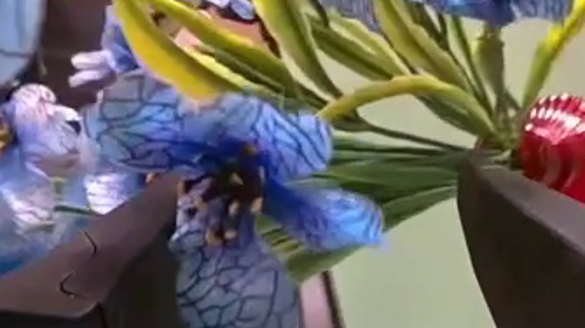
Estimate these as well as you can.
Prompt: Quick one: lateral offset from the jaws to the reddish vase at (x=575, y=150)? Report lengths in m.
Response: 0.100 m right

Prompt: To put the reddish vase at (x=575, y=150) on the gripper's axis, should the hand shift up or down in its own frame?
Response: down

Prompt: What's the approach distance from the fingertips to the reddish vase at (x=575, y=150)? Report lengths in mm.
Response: 105 mm

